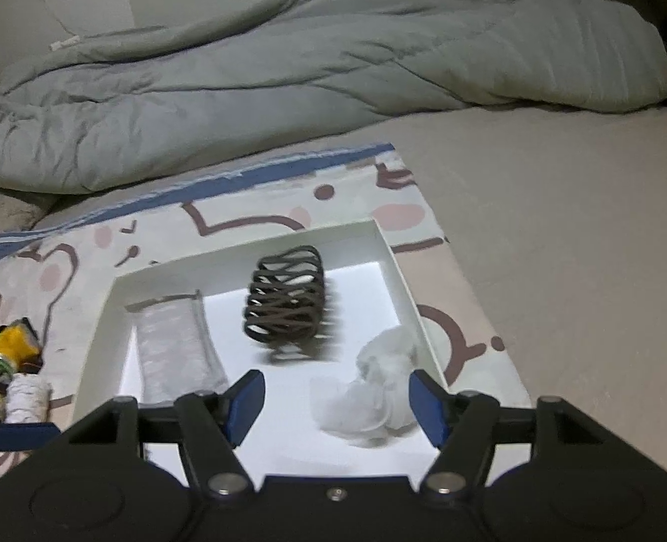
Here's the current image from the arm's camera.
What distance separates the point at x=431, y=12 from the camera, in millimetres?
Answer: 659 mm
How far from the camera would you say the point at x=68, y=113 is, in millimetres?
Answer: 570 mm
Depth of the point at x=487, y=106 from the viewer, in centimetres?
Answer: 63.3 cm
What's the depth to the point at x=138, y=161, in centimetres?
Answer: 56.6 cm
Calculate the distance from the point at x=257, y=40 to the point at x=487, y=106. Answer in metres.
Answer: 0.462 m
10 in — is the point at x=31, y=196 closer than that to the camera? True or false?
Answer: false
